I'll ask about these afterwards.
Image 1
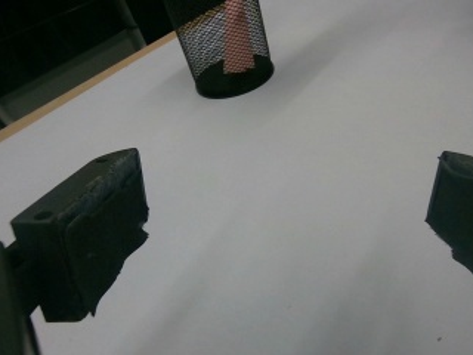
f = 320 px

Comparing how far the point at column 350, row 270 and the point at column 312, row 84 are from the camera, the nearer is the point at column 350, row 270.
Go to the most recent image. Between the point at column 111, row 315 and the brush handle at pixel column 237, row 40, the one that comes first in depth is the point at column 111, row 315.
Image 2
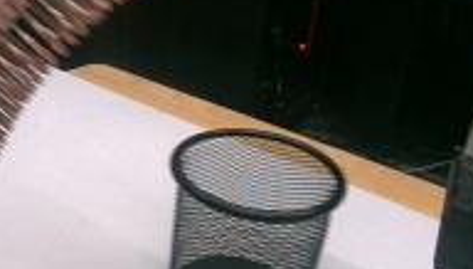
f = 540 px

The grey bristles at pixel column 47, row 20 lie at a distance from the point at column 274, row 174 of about 187 mm.
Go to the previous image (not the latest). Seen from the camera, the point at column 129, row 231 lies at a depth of 91 mm.
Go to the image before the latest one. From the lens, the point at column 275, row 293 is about 151 mm away.
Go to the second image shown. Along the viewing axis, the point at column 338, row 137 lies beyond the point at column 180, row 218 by 1719 mm.
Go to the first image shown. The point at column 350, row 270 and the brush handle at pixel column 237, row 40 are 221 mm apart.
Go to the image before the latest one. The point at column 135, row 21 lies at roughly 1716 mm from the camera.
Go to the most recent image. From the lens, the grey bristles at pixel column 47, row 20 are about 151 mm away.
